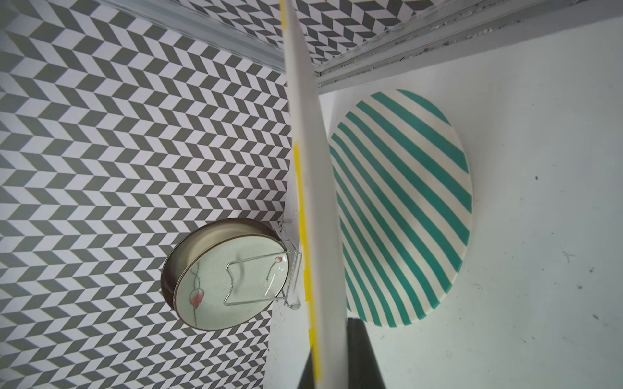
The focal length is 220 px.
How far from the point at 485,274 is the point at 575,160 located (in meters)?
0.081

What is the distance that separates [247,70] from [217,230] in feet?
0.919

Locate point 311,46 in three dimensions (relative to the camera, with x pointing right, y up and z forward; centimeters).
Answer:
(-0.9, 22.1, 34.0)

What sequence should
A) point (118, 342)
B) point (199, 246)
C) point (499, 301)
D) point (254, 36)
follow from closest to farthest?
point (499, 301), point (199, 246), point (254, 36), point (118, 342)

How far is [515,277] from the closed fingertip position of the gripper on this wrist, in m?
0.135

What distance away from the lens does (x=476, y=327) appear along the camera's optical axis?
15.6cm

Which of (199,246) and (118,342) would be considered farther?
(118,342)

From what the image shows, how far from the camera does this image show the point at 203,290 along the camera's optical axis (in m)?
0.332

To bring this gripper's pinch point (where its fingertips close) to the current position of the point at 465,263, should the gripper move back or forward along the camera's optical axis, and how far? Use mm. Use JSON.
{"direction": "forward", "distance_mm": 67}

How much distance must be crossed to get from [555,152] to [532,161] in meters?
0.011

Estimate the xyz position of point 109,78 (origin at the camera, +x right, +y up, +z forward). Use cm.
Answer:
(-31.1, 16.8, 32.7)

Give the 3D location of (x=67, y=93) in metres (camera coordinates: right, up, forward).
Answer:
(-0.356, 0.139, 0.311)

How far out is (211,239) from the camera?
0.323 m

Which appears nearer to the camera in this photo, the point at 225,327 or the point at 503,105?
the point at 503,105

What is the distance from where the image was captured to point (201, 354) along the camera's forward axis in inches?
22.00

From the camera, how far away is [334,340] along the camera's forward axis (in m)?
0.061

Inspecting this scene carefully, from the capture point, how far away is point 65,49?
0.976 ft

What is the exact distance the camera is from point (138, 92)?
1.137 ft

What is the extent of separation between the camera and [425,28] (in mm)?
214

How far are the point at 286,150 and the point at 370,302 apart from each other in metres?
0.360

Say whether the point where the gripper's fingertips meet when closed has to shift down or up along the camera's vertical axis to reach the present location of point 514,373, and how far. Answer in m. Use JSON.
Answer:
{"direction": "down", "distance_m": 0.054}

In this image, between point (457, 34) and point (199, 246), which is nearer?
point (457, 34)

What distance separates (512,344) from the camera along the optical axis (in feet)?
0.459

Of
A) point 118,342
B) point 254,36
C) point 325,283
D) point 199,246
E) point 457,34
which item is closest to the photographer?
point 325,283

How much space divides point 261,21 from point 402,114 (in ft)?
0.853

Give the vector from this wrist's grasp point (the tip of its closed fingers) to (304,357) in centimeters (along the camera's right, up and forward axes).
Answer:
(-2.0, -18.6, 25.1)

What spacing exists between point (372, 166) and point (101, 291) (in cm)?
52.8
